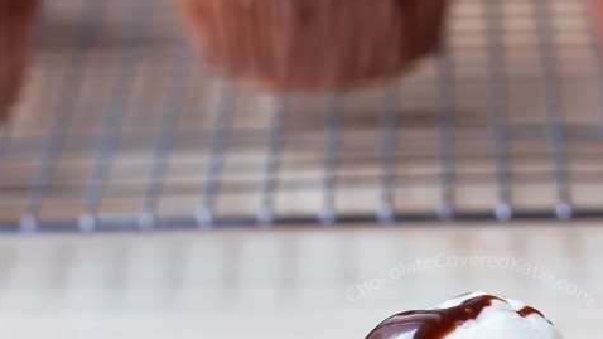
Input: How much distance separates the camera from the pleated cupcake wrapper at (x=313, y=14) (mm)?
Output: 611
